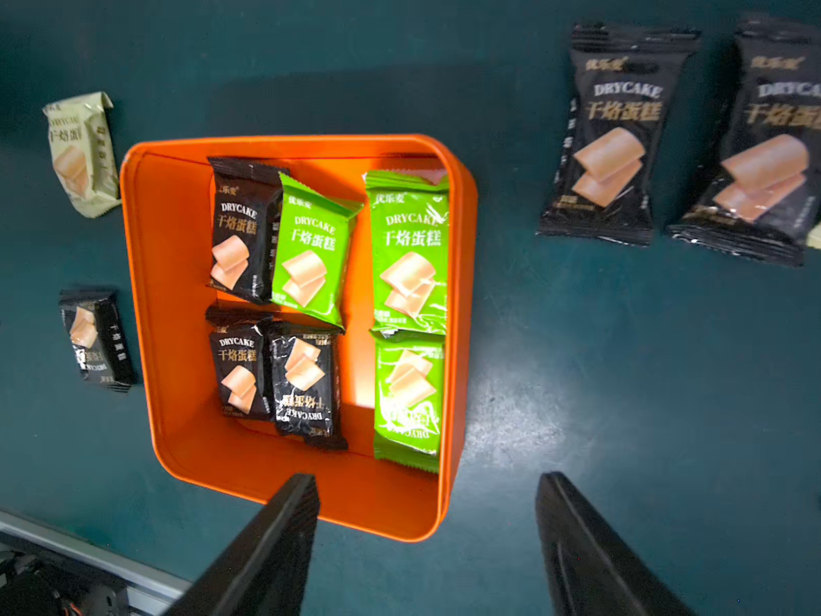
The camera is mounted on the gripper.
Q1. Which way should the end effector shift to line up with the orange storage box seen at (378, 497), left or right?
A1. left

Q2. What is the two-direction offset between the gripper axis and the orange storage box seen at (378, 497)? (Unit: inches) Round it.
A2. left by 1 in / down by 4 in

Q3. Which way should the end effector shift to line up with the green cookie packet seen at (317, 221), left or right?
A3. left

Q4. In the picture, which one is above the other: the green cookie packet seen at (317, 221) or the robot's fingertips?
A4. the green cookie packet seen at (317, 221)

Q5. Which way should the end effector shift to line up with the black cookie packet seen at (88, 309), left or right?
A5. left

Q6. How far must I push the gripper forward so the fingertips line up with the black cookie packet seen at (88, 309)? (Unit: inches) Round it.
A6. 7 in

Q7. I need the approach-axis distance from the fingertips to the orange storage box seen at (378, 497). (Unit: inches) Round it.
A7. 3 in

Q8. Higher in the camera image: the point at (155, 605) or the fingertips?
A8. the fingertips

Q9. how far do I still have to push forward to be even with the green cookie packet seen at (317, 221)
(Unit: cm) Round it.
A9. 15 cm

